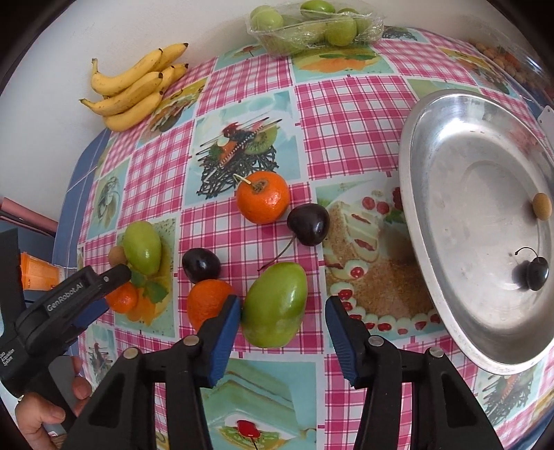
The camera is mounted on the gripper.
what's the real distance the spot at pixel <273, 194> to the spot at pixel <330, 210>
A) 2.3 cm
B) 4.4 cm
B
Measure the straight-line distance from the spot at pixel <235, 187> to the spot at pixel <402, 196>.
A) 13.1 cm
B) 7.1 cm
A
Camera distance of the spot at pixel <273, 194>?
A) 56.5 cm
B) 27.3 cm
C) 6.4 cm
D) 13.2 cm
D
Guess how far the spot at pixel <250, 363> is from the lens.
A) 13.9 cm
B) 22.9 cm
A
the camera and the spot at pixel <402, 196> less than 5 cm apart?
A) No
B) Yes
A
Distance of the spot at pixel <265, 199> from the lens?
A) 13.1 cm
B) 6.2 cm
A
